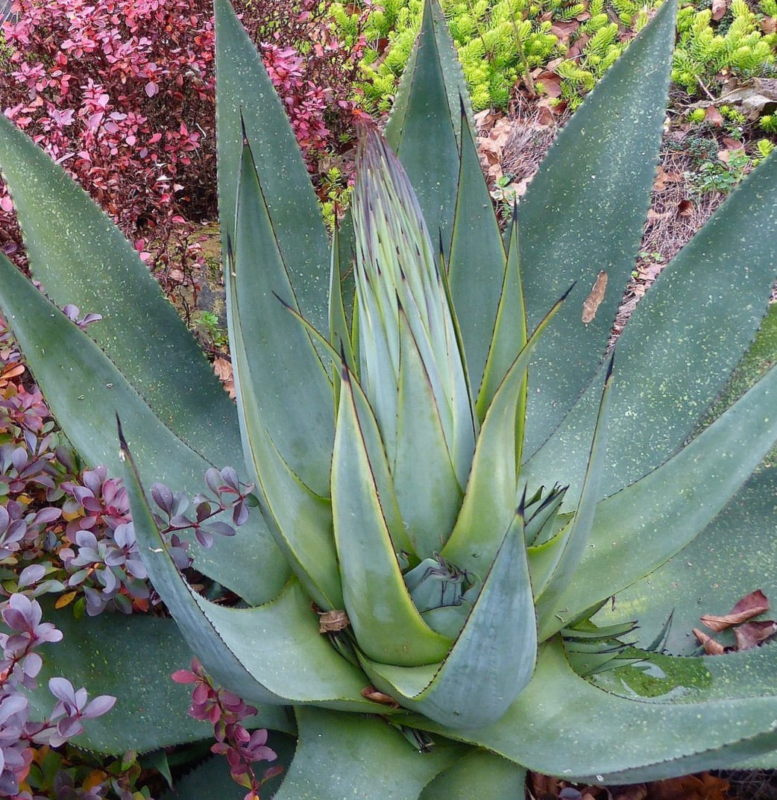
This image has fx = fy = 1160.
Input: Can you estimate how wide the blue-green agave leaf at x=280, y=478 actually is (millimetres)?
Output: Approximately 94 millimetres.
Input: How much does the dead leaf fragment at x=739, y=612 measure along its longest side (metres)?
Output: Estimated 0.063 metres.
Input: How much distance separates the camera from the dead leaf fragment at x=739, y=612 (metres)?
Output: 1.128 metres or so.
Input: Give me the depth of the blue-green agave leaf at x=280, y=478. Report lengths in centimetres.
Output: I'd estimate 97.9 centimetres.
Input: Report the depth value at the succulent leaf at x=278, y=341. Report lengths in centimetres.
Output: 108.4 centimetres, roughly.
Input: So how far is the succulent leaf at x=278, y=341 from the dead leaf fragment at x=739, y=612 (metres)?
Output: About 0.517 metres apart.
